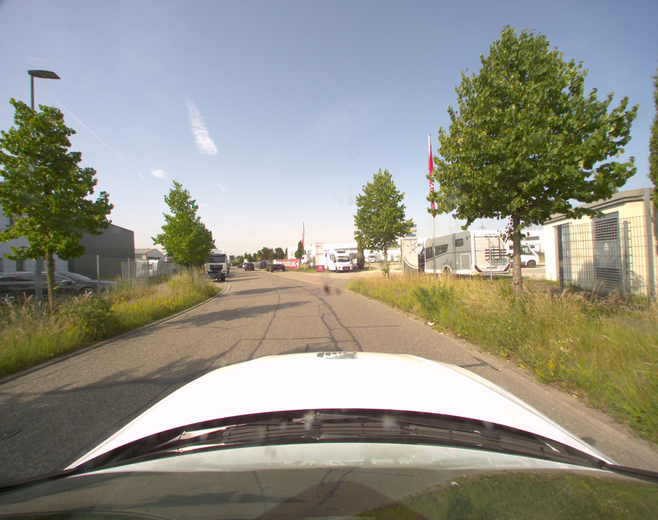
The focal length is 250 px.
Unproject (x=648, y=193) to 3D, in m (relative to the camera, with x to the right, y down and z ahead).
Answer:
(6.90, -1.41, 5.38)

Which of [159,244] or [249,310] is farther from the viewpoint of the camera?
[159,244]

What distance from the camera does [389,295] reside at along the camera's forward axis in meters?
8.60

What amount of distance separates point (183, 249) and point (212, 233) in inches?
67.7

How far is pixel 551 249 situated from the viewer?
33.2 feet

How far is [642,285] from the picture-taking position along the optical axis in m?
5.03

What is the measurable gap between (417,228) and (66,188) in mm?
17051

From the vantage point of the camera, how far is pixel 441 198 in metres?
5.50

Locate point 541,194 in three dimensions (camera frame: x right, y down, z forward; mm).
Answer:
(4054, -1240, 4803)

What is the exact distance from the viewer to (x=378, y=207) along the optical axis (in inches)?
478

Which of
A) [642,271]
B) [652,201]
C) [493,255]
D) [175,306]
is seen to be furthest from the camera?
[493,255]

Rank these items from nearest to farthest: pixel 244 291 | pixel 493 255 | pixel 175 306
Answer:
pixel 175 306 < pixel 493 255 < pixel 244 291

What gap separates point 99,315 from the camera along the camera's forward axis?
18.3 feet

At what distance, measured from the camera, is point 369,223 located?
11792 millimetres

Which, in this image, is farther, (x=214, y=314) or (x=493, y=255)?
(x=493, y=255)

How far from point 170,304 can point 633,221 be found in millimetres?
13981

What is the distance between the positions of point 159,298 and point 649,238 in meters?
14.5

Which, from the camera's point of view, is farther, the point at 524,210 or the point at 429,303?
the point at 429,303

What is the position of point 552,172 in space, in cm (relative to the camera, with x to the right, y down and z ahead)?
(317, -124, 356)

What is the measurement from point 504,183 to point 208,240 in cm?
1306

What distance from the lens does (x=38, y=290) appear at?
8.01 meters

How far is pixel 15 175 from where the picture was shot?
4.64 metres

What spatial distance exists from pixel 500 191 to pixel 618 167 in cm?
151
